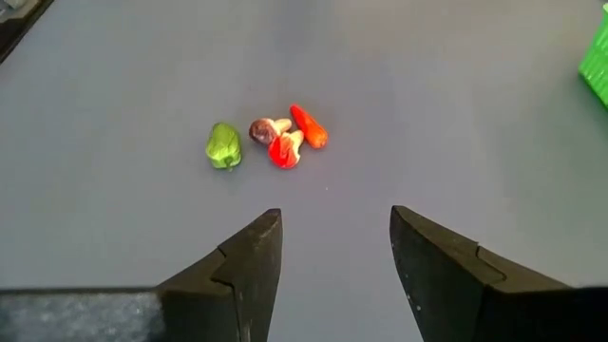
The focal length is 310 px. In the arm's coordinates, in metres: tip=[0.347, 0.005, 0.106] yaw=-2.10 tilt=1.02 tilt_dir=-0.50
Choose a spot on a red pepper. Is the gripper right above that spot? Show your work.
Red pepper: at (315, 133)
Going straight down, the gripper lands at: (329, 302)
Gap right in the picture ≈ -0.005 m
Gap up in the picture ≈ 0.126 m
Picture right, in the arm's axes = (cos(yaw), sin(yaw)) = (cos(-2.10), sin(-2.10)) = (-0.505, -0.863)
Picture up, in the arm's axes = (-sin(yaw), cos(yaw)) = (0.863, -0.505)
Move = gap right · picture right + gap up · picture up = -0.005 · (-0.505, -0.863) + 0.126 · (0.863, -0.505) = (0.111, -0.059) m
Goal = tip + move = (0.347, 0.005) + (0.111, -0.059) = (0.458, -0.054) m
Length of the move = √(0.111² + (-0.059)²) = 0.126 m
Lined up (within 0.02 m)? 0.126 ≥ 0.02, so no
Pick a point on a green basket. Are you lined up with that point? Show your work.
Green basket: at (590, 62)
Going straight down, the gripper lands at: (329, 302)
Gap right in the picture ≈ 0.245 m
Gap up in the picture ≈ 0.194 m
Picture right, in the arm's axes = (cos(yaw), sin(yaw)) = (cos(-2.10), sin(-2.10)) = (-0.505, -0.863)
Picture up, in the arm's axes = (-sin(yaw), cos(yaw)) = (0.863, -0.505)
Move = gap right · picture right + gap up · picture up = 0.245 · (-0.505, -0.863) + 0.194 · (0.863, -0.505) = (0.044, -0.309) m
Goal = tip + move = (0.347, 0.005) + (0.044, -0.309) = (0.391, -0.304) m
Length of the move = √(0.044² + (-0.309)²) = 0.312 m
Lined up (within 0.02 m)? 0.312 ≥ 0.02, so no
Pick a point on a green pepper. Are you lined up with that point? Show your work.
Green pepper: at (222, 148)
Going straight down, the gripper lands at: (329, 302)
Gap right in the picture ≈ -0.077 m
Gap up in the picture ≈ 0.107 m
Picture right, in the arm's axes = (cos(yaw), sin(yaw)) = (cos(-2.10), sin(-2.10)) = (-0.505, -0.863)
Picture up, in the arm's axes = (-sin(yaw), cos(yaw)) = (0.863, -0.505)
Move = gap right · picture right + gap up · picture up = -0.077 · (-0.505, -0.863) + 0.107 · (0.863, -0.505) = (0.131, 0.012) m
Goal = tip + move = (0.347, 0.005) + (0.131, 0.012) = (0.478, 0.017) m
Length of the move = √(0.131² + 0.012²) = 0.132 m
Lined up (within 0.02 m)? 0.132 ≥ 0.02, so no
